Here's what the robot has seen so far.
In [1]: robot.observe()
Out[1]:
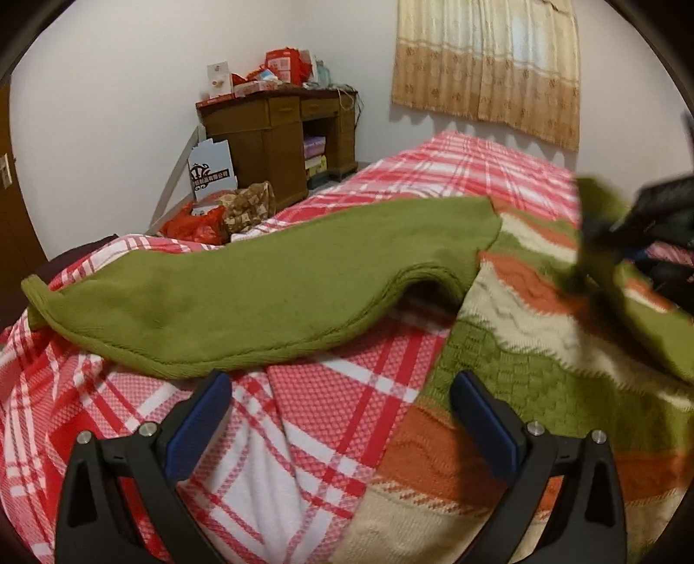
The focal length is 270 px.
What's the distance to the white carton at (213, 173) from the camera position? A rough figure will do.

1.30m.

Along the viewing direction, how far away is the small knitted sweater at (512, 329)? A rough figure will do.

0.12m.

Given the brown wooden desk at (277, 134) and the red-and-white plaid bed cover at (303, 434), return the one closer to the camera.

The red-and-white plaid bed cover.

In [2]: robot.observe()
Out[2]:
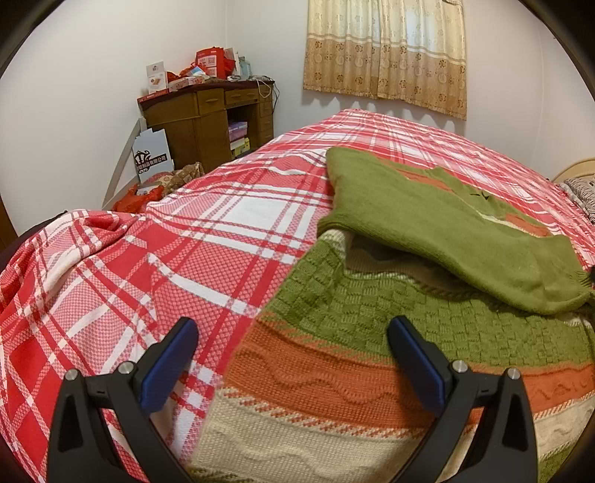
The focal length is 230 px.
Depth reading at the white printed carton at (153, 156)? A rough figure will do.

1.24m.

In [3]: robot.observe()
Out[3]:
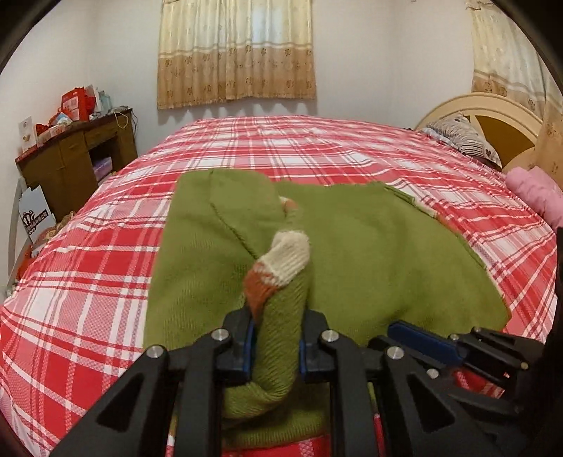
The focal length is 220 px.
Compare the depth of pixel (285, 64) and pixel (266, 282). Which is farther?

Pixel (285, 64).

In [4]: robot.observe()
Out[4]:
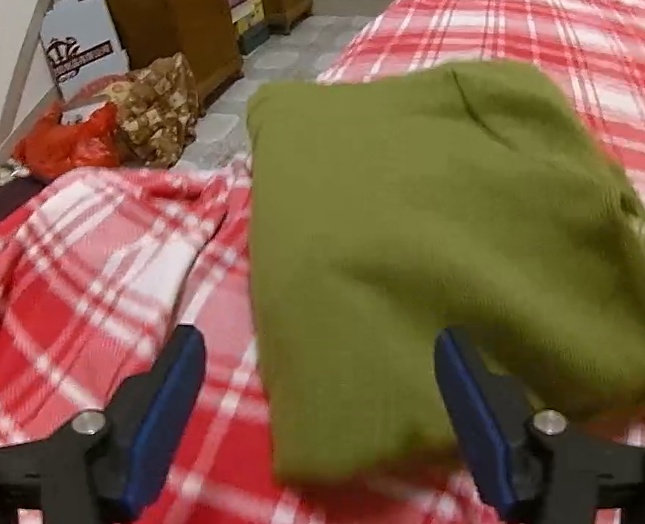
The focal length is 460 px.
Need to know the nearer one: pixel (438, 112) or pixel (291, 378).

Pixel (291, 378).

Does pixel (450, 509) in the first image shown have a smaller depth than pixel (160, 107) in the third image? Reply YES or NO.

YES.

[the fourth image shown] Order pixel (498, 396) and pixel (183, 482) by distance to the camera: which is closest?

Pixel (498, 396).

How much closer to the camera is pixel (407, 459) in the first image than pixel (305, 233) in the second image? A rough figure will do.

0.07m.

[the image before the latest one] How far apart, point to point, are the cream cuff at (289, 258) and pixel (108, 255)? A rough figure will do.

0.18m.

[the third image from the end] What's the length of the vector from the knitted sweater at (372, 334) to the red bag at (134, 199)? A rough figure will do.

1.45m.

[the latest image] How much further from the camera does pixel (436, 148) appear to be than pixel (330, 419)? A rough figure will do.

0.08m.

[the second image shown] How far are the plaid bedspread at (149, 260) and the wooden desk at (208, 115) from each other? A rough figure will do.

1.40m.

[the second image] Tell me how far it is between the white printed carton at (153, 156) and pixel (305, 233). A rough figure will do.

1.57m.

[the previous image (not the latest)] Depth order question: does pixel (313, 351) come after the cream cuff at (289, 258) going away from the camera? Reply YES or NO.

NO.

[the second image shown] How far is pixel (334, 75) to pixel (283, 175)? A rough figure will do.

1.91m.

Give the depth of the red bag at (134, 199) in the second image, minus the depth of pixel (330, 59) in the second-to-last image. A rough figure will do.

-0.31m.

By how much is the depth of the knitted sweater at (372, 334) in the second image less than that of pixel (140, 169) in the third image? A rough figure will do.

0.29m.

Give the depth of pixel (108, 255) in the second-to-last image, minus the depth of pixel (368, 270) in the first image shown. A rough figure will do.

0.02m.

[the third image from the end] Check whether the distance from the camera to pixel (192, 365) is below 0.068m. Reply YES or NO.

NO.

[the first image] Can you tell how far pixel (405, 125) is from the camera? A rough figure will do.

1.69m.

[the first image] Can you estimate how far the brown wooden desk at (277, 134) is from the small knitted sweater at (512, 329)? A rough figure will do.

1.43m.

